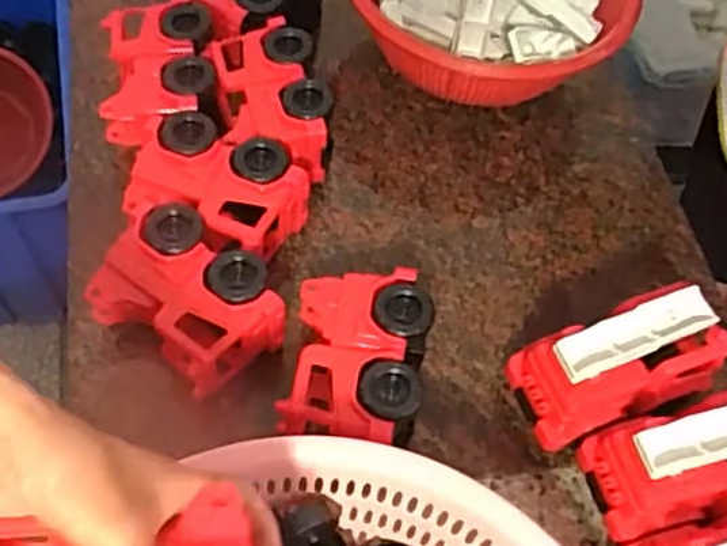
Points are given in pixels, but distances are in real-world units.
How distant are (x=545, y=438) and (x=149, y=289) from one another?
334 millimetres

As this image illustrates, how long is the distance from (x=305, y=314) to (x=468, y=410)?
0.158 metres

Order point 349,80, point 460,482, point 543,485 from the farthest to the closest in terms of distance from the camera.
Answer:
point 349,80, point 543,485, point 460,482

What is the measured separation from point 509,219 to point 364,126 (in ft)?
0.584

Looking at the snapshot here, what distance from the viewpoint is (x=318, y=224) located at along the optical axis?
2.606 ft

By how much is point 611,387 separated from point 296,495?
0.834 feet

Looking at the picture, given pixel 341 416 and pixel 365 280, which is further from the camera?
pixel 365 280

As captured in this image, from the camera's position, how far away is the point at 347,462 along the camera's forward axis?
0.535m

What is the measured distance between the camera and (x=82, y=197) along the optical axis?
0.787 metres

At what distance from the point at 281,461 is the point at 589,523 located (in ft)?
0.917

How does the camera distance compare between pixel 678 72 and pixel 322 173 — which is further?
pixel 678 72

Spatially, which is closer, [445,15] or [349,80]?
[445,15]

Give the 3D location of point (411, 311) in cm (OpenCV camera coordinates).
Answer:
(3.7, 3.0, 65.9)

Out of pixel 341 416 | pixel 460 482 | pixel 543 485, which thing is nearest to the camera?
pixel 460 482

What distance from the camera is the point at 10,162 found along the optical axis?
154.6cm

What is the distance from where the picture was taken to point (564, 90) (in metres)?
0.911

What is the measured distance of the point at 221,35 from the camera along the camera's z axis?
0.821 meters

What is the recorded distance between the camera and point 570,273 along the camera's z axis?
2.611 ft

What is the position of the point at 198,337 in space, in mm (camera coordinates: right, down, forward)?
(-128, 50, 647)

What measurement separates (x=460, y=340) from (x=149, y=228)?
28.3 centimetres

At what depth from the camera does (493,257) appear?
798mm

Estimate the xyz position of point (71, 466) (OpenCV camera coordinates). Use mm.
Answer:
(-125, 82, 353)

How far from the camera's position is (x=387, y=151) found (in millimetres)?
853
